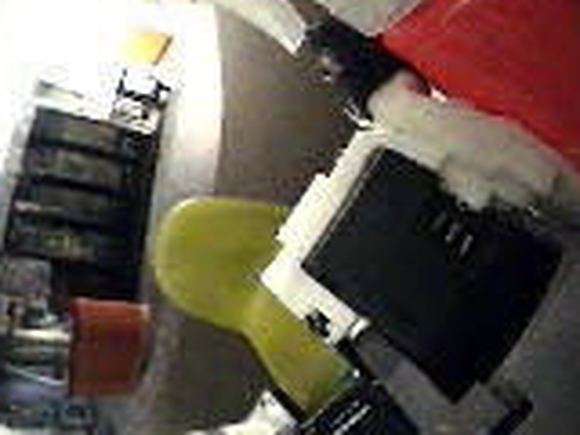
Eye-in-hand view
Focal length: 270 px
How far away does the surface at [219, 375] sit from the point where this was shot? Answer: Somewhere near 5.7 feet.
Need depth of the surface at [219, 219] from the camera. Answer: I'd say 2.7 feet.
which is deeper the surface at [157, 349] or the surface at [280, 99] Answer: I think the surface at [157, 349].
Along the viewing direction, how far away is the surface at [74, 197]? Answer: Estimated at 9.0 feet.
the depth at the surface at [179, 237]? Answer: Its depth is about 2.6 feet.
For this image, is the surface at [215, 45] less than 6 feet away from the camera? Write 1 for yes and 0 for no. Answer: 0
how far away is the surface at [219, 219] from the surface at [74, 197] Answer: Straight line: 10.1 feet.
